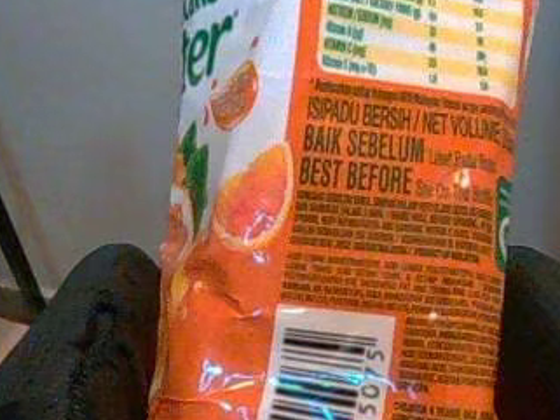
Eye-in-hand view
At what distance from the camera does the spot at (341, 342) appear?
(A) 0.07 metres (B) 0.03 metres
Answer: A
At what distance from the camera does the spot at (6, 225) appear?
(A) 3.12 metres (B) 0.84 metres (C) 1.61 metres (D) 6.02 metres
Answer: B
At what distance from the camera does the spot at (552, 391) appear?
(A) 0.07 metres (B) 0.12 metres
Answer: A
At what distance from the camera does the spot at (13, 196) appear?
(A) 1.77 metres (B) 0.90 metres
Answer: B
At what distance from the camera does the spot at (325, 379) appear?
(A) 0.07 metres (B) 0.13 metres
Answer: A
At what distance from the camera does the spot at (192, 356) appear?
(A) 0.07 metres (B) 0.04 metres
Answer: A
What is the depth value of the spot at (253, 131)?
(A) 0.62 metres (B) 0.15 metres (C) 0.30 metres (D) 0.07 metres
Answer: D
How far is the spot at (6, 225) to the spot at (253, 131)?
(A) 0.35 metres (B) 0.54 metres (C) 0.83 metres
Answer: C
